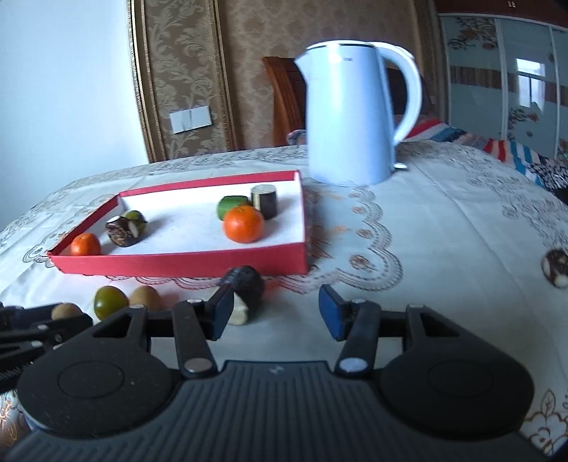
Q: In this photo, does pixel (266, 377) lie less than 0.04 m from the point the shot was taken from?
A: No.
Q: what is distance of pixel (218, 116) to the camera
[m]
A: Approx. 1.124 m.
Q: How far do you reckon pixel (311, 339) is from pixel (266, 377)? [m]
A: Approx. 0.129 m.
